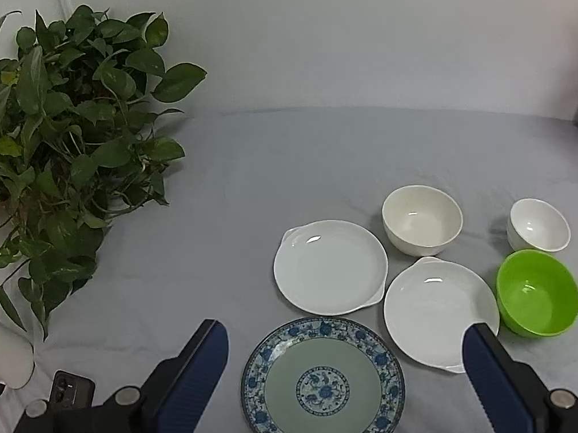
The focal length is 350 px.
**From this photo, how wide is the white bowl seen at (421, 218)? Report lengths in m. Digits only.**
0.116

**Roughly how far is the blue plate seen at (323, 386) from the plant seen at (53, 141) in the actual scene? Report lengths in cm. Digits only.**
49.9

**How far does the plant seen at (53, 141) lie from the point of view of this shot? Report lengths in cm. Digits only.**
37.5

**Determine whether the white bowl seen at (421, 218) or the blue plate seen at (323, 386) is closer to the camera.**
blue plate

